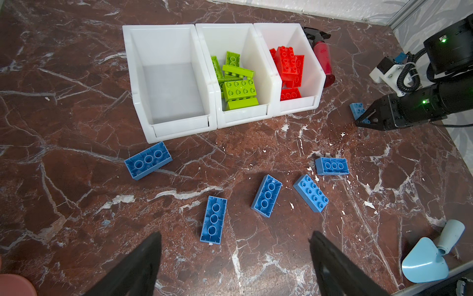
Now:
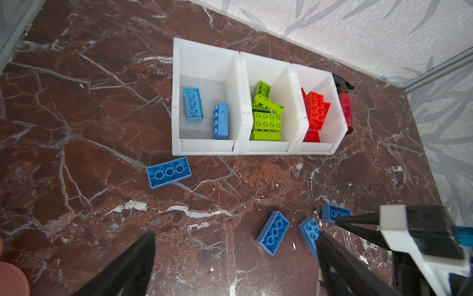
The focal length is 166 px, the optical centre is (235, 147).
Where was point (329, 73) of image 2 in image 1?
[297, 24]
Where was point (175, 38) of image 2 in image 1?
[124, 26]
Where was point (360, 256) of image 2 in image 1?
[364, 202]
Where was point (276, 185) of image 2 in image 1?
[264, 151]
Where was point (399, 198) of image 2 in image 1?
[399, 137]
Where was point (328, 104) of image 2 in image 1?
[302, 57]
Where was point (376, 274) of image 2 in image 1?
[385, 216]
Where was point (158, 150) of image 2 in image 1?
[135, 143]
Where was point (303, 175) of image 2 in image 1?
[290, 136]
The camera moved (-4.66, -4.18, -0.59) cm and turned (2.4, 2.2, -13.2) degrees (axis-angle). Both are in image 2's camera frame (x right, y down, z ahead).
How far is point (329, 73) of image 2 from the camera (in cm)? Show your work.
In image 1: (297, 24)
Lens distortion: small, but non-square pixels can throw off triangulation
Depth ≈ 40.1 cm
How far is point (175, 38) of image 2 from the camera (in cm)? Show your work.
In image 1: (124, 26)
Lens distortion: small, but non-square pixels can throw off triangulation
Depth ≈ 28.2 cm
